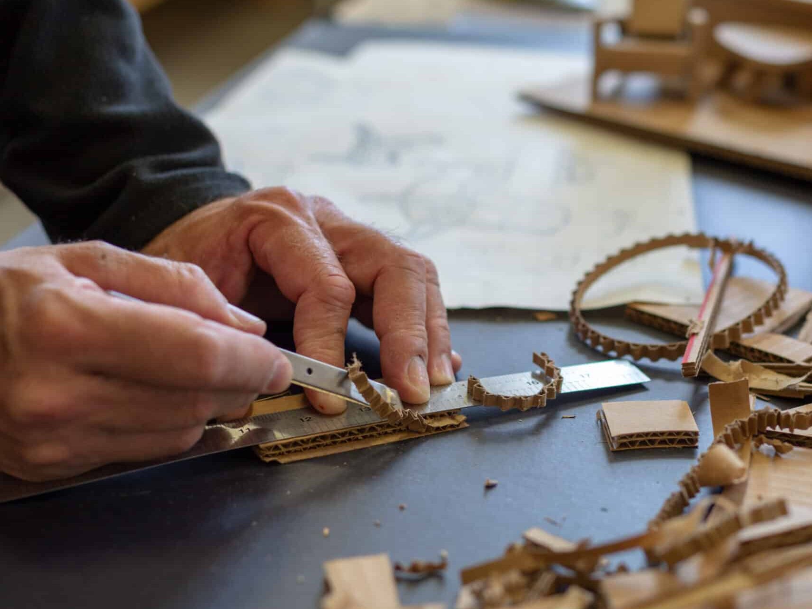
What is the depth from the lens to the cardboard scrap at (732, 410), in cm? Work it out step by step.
Opposite edges: (714, 382), (714, 439)
Actual size across the line of sight ≈ 2.0 cm
Size in the image = 439 - 382 = 57 px
Focal length ≈ 1580 px
Distance from the camera = focal length · actual size / size in the image = 1580 · 2.0 / 57 = 55.4 cm
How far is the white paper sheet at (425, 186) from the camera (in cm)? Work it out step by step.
Opposite edges: (223, 155), (692, 171)
Actual size across the line of sight ≈ 24.0 cm
Size in the image = √((692 - 223)² + (171 - 155)²) = 469 px
Distance from the camera = focal length · actual size / size in the image = 1580 · 24.0 / 469 = 80.9 cm
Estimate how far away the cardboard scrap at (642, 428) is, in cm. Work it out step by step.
Opposite edges: (600, 426), (695, 421)
Actual size across the line of sight ≈ 3.3 cm
Size in the image = √((695 - 600)² + (426 - 421)²) = 95 px
Distance from the camera = focal length · actual size / size in the image = 1580 · 3.3 / 95 = 54.9 cm
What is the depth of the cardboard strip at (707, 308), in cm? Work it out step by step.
Opposite edges: (725, 252), (688, 377)
Actual size across the line of sight ≈ 5.1 cm
Size in the image = √((725 - 688)² + (377 - 252)²) = 130 px
Distance from the camera = focal length · actual size / size in the image = 1580 · 5.1 / 130 = 62.0 cm
